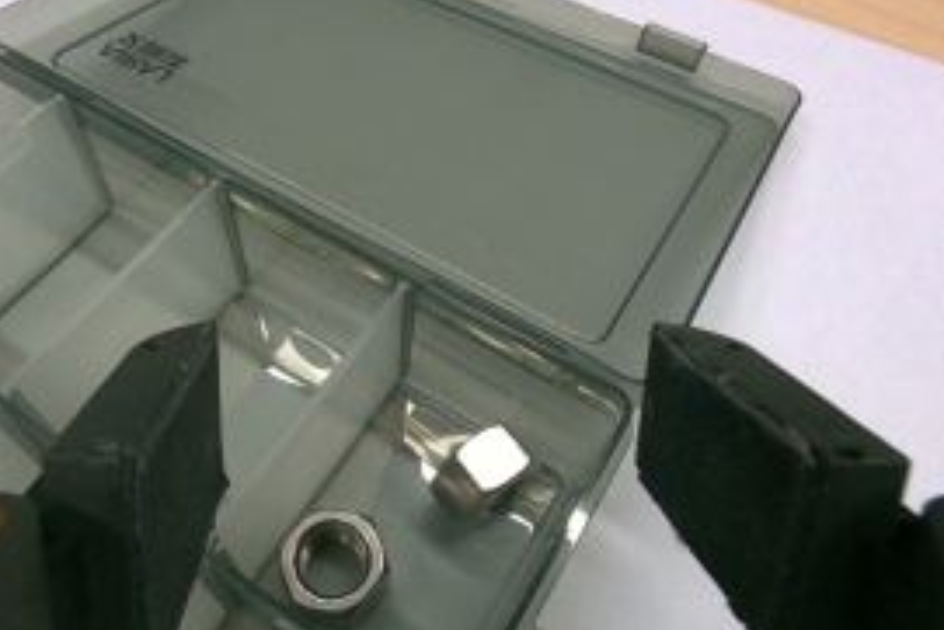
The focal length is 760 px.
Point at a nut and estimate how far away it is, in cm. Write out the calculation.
Pixel: (329, 530)
Edges: (287, 544), (384, 582)
Apparent size = √((384 - 287)² + (582 - 544)²) = 104 px
True size ≈ 2.0 cm
Distance = focal length × true size / apparent size = 760 × 2.0 / 104 = 14.6 cm
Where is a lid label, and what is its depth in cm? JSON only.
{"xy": [130, 50], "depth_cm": 22.9}
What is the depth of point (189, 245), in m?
0.165
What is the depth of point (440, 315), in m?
0.154
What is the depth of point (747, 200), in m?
0.207
